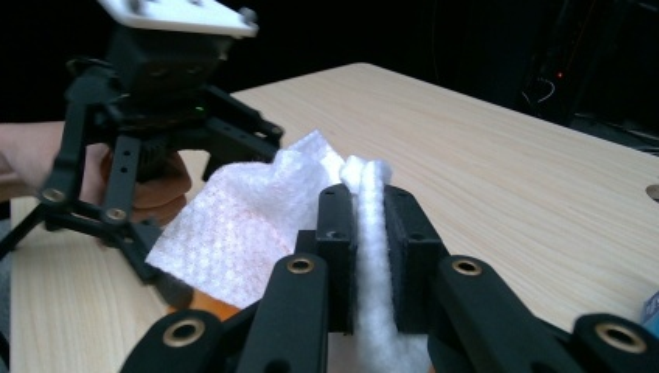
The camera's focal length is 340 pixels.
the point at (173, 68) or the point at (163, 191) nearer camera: The point at (173, 68).
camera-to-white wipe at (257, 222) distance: 0.11 m.
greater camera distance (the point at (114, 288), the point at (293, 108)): The point at (293, 108).
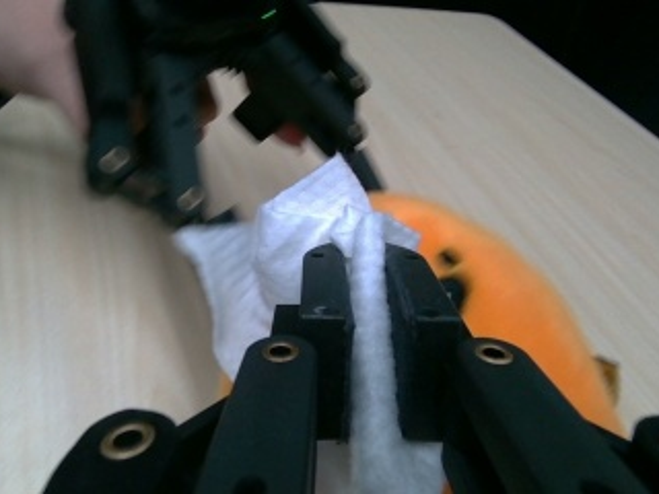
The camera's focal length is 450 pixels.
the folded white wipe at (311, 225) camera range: 0.11 m.
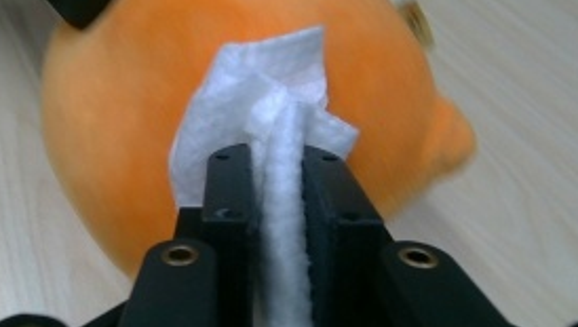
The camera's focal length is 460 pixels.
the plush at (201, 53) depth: 0.12 m.
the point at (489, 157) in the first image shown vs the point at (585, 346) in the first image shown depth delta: 0.35 m.
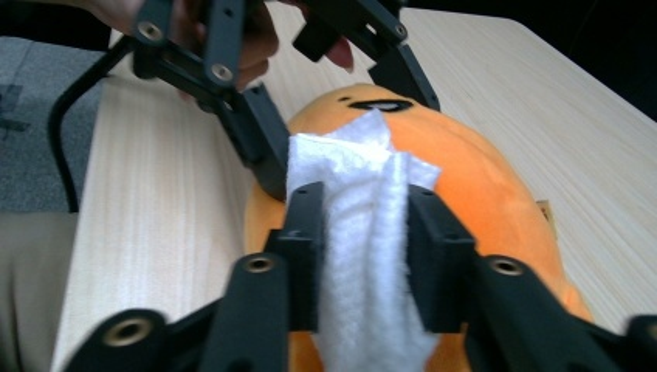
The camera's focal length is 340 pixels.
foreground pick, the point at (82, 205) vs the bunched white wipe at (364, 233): The bunched white wipe at (364, 233).
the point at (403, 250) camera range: 0.09 m.
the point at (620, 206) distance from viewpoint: 0.29 m.
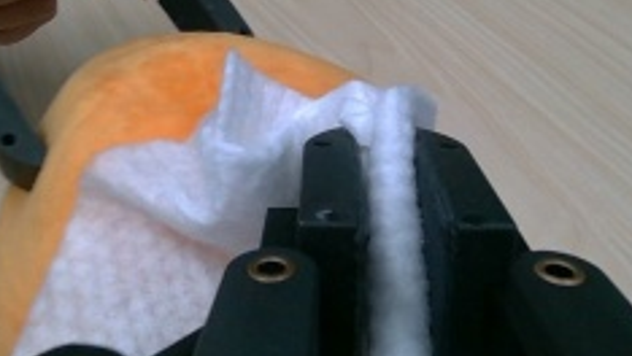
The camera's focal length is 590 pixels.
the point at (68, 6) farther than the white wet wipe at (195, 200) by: 0.23 m.
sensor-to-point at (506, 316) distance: 0.07 m.
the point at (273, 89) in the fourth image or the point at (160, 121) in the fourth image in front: The point at (160, 121) in the fourth image.
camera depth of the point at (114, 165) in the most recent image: 0.11 m.
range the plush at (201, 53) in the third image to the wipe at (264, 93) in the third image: 0.03 m.
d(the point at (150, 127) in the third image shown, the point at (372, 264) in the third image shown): 0.07 m.
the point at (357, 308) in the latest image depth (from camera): 0.08 m.
